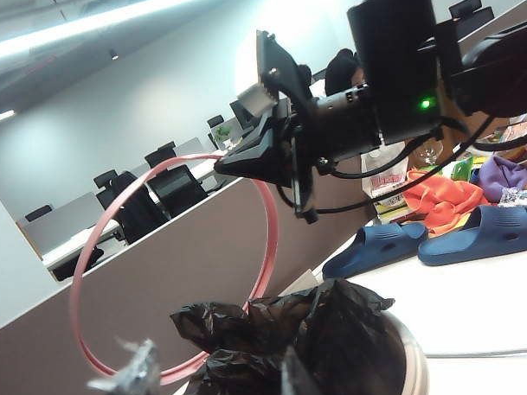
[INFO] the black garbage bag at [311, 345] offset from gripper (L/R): 0.05 m to the right
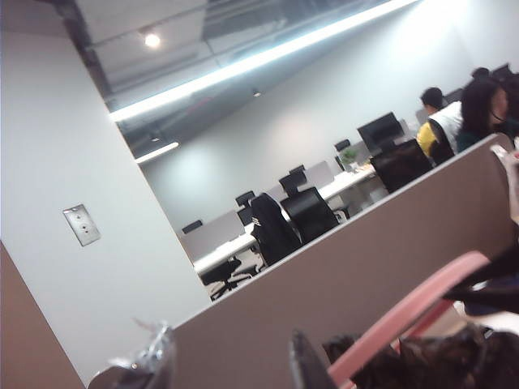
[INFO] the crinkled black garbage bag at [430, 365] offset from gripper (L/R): 0.16 m to the right
